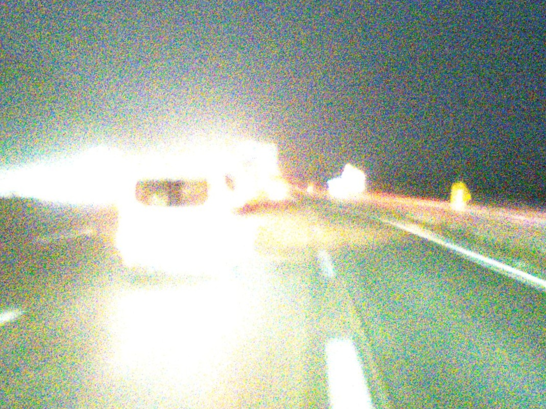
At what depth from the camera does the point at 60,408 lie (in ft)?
19.5

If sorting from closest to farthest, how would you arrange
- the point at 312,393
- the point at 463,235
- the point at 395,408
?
the point at 395,408 → the point at 312,393 → the point at 463,235

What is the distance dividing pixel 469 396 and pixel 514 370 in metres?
0.90

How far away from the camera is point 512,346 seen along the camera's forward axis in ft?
26.6

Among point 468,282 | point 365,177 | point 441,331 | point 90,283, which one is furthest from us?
point 365,177

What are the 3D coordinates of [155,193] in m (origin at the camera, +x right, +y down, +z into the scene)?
(-1.60, -0.15, 11.38)

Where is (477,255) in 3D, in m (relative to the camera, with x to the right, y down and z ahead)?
(4.96, 1.19, 19.70)

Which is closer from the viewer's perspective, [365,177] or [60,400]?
[60,400]

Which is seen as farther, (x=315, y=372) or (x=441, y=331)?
(x=441, y=331)

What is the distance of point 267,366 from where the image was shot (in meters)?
7.14

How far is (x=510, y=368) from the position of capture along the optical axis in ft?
23.7

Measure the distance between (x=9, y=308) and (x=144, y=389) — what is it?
14.1ft

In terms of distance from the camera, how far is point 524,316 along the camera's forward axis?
9.74m

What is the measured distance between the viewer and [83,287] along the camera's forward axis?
11.2 metres

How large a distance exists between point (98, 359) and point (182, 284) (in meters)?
3.73

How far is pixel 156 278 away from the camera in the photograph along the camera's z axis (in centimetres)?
1125

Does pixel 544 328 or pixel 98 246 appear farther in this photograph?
pixel 98 246

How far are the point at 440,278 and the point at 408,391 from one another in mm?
7878

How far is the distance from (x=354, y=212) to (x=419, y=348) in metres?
69.9

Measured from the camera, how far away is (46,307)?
10526mm

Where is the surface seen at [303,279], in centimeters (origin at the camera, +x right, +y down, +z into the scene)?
(51, 119, 1366)

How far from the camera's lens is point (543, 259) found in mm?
15975

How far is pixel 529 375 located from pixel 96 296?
6400 millimetres
